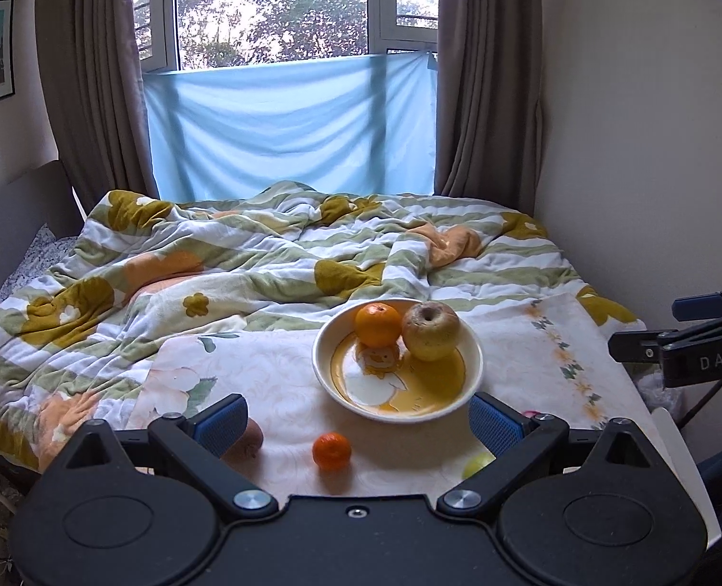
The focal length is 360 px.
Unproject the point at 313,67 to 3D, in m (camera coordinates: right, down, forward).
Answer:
(-0.196, -0.957, 1.279)

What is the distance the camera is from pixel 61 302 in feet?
2.449

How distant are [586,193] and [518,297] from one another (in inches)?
22.68

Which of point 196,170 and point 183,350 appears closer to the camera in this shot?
point 183,350

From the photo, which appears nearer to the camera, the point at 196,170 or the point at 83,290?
the point at 83,290

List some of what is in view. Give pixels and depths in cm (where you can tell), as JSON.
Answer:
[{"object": "cream bowl", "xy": [472, 365], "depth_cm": 39.4}, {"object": "wall", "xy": [644, 150]}, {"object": "brown kiwi", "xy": [243, 441]}, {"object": "blue sheet", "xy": [291, 126], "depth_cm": 141.9}, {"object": "wrinkled yellow apple", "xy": [430, 331], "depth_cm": 38.7}, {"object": "small mandarin", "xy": [332, 451], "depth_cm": 30.0}]

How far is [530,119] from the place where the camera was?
1214 millimetres

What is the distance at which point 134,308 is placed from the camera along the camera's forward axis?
0.778 m

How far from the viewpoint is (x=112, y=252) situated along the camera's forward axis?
3.032ft

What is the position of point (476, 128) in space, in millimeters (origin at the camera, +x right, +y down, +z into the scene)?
(469, -680, 1295)

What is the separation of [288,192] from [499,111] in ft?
3.055

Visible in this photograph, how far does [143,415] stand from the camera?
347 millimetres

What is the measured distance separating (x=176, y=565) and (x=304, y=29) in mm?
1661

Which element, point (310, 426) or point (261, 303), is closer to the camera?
point (310, 426)

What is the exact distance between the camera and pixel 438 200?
1339 millimetres

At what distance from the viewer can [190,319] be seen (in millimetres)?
759

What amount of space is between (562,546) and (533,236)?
120.5 centimetres

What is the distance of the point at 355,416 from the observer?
14.31 inches
